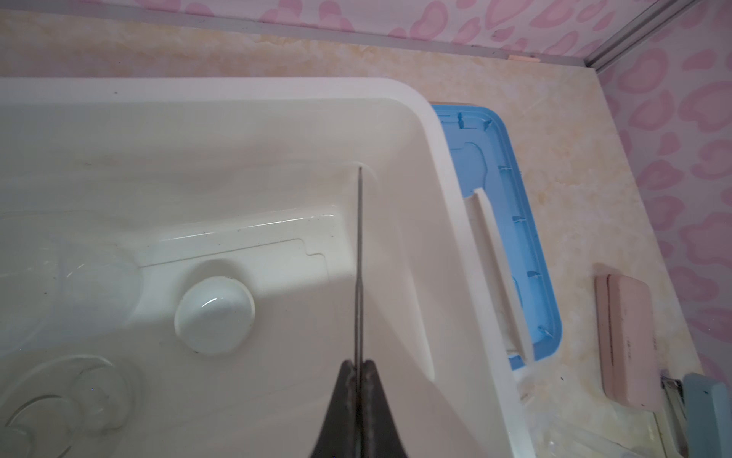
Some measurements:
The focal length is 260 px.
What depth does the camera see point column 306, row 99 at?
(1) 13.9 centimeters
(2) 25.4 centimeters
(1)

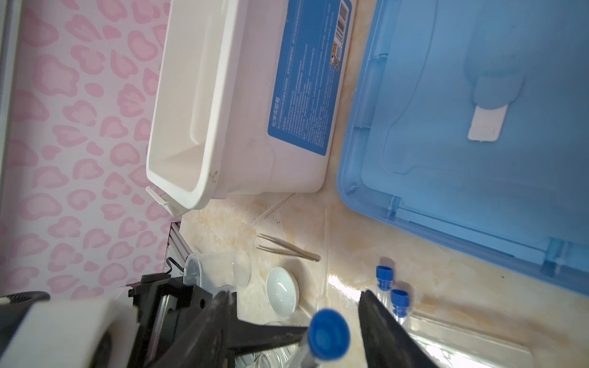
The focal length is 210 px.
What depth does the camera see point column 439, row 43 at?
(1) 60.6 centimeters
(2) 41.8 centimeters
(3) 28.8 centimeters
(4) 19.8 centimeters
(4)

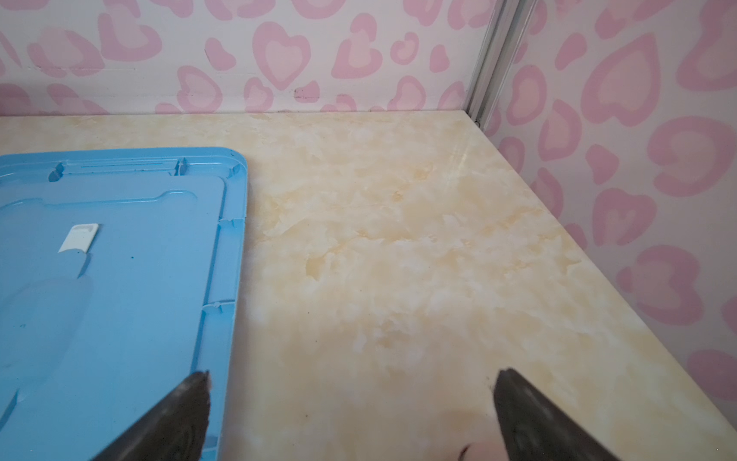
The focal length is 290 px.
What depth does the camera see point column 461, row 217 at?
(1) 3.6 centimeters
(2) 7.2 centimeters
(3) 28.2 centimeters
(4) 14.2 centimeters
(3)

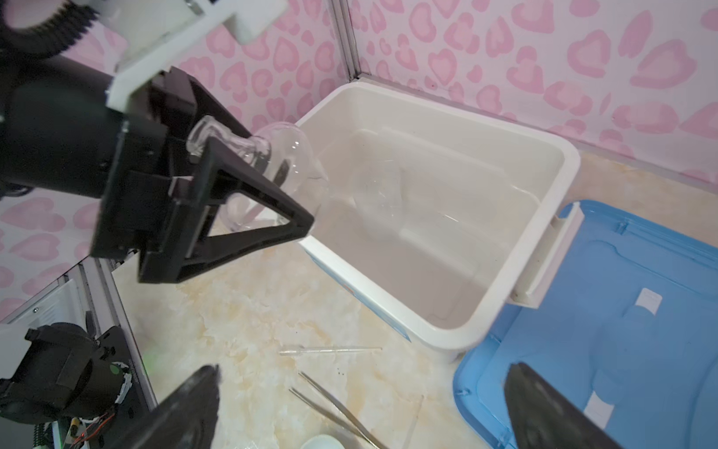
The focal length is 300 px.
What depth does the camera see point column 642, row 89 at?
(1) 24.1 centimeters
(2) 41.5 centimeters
(2)

